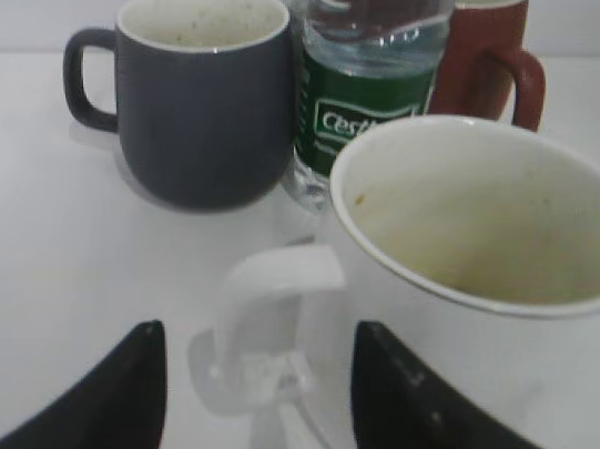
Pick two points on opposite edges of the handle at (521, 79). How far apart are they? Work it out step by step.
True span ≈ 4.1 cm
Endpoints: (510, 47), (538, 127)
Span in pixels = √((538 − 510)² + (127 − 47)²) = 85 px
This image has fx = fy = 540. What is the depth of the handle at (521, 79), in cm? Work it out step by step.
Distance = focal length × true span / span in pixels = 540 × 4.1 / 85 = 26.0 cm
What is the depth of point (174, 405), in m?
0.190
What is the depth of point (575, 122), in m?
0.337
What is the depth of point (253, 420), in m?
0.186
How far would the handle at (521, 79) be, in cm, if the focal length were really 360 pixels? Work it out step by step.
Distance = focal length × true span / span in pixels = 360 × 4.1 / 85 = 17.4 cm
